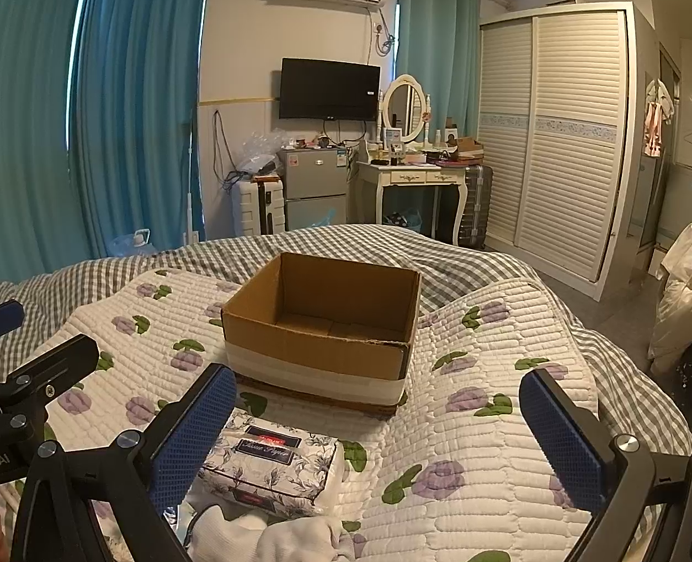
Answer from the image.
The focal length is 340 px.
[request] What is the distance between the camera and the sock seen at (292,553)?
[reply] 0.157 metres
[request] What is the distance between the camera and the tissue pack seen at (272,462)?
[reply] 0.252 metres
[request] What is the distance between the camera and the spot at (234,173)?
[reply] 2.076 metres
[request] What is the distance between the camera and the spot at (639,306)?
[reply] 1.728 metres
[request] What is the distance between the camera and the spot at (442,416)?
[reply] 0.314 metres
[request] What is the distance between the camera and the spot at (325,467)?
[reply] 0.258 metres
